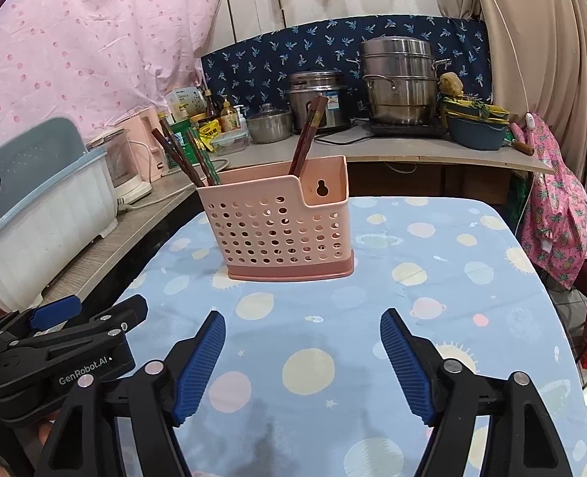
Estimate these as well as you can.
Question: What's the depth to the holder at [280, 231]?
Answer: ~31.5 centimeters

Question: Hey, which is nearer the camera, pixel [472, 269] or pixel [335, 127]?
Answer: pixel [472, 269]

Question: What depth does the camera see pixel [117, 157] at?
Answer: ~60.8 centimeters

